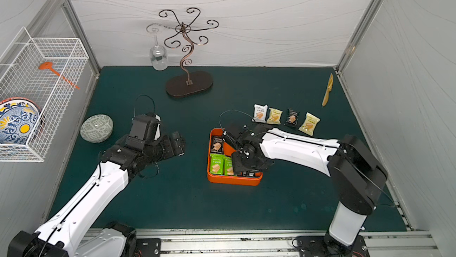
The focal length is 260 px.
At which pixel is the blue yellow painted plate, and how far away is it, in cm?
(14, 120), 63.3 cm
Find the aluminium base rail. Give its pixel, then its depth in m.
(287, 249), 0.764 m
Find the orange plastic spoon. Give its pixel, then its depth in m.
(46, 66), 0.794 m
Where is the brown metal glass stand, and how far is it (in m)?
(184, 86), 1.149 m
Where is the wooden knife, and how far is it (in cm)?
(325, 100), 111.8 cm
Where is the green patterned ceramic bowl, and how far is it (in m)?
(96, 128), 1.002 m
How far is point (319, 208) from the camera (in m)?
0.83
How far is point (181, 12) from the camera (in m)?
0.98
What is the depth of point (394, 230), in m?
0.81
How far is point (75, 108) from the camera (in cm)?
111.0
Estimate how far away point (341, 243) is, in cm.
63.3
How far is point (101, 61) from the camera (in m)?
1.23
